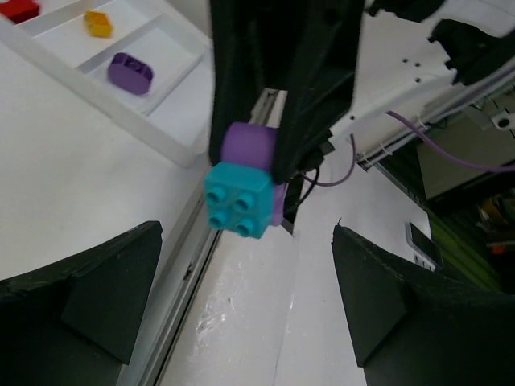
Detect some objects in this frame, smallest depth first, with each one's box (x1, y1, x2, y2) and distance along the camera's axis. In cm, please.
yellow toy block: [84, 10, 113, 38], 49.1 cm
white divided tray: [10, 0, 214, 166], 52.4 cm
black smartphone: [406, 223, 443, 269], 84.7 cm

